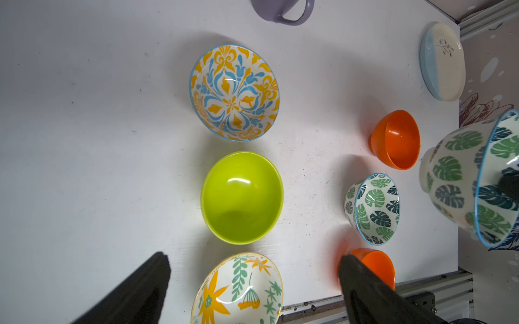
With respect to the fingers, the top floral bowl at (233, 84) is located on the left.
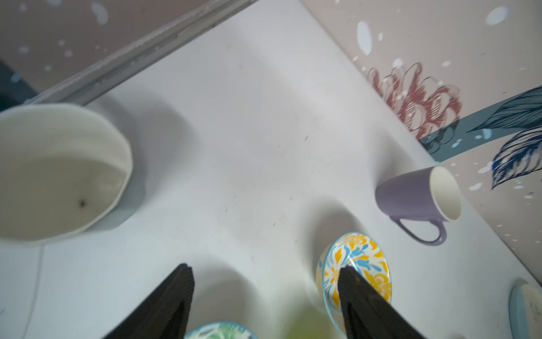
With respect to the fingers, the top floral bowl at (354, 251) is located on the right.
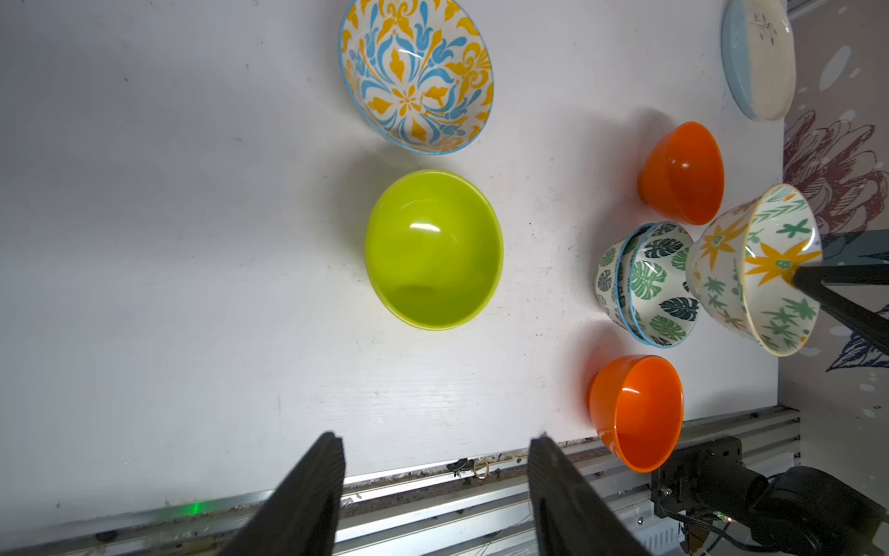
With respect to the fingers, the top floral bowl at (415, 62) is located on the left.
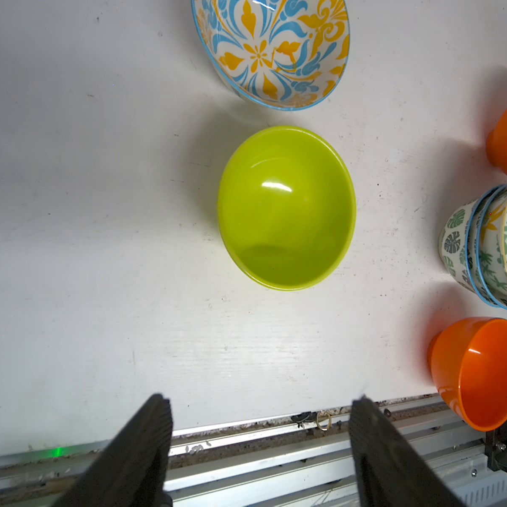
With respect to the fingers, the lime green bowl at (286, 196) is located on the right.
